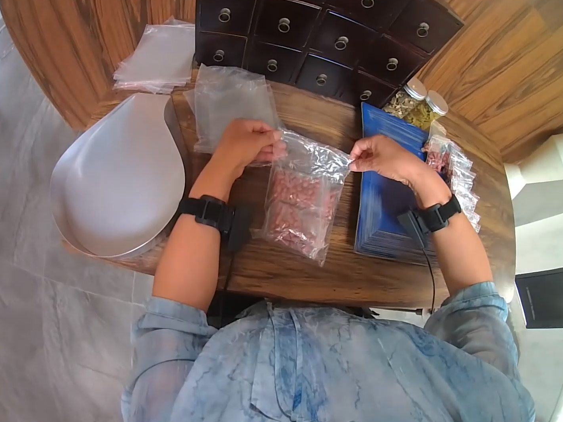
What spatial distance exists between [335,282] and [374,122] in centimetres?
32.6

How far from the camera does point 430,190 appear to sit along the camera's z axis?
0.29 m

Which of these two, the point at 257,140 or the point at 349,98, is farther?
the point at 349,98

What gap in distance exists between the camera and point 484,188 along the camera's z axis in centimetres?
53.0

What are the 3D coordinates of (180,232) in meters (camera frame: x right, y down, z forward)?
(-0.124, 0.026, 0.283)

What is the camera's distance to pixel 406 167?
30.6 cm

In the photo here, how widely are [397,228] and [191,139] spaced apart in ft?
1.30

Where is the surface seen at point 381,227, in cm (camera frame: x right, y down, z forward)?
(17.6, 2.8, 40.5)

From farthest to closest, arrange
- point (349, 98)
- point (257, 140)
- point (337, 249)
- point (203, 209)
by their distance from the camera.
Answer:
point (349, 98), point (337, 249), point (257, 140), point (203, 209)

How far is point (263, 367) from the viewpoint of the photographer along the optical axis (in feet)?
0.63

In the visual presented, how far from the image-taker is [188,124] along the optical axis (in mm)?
386

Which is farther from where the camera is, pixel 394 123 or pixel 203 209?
pixel 394 123

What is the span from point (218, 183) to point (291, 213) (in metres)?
0.12

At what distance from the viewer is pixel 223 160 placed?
30.6cm

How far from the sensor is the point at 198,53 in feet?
1.25

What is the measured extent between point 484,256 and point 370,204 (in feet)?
0.71

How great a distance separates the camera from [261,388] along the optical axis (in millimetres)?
166

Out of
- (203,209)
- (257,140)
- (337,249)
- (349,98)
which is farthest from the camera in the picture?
(349,98)

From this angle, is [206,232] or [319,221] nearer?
[206,232]

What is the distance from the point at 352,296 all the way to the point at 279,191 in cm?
20.8

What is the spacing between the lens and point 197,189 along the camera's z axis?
300 mm

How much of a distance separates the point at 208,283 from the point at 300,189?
19.3 cm

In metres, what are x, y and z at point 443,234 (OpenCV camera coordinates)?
(0.232, 0.032, 0.295)
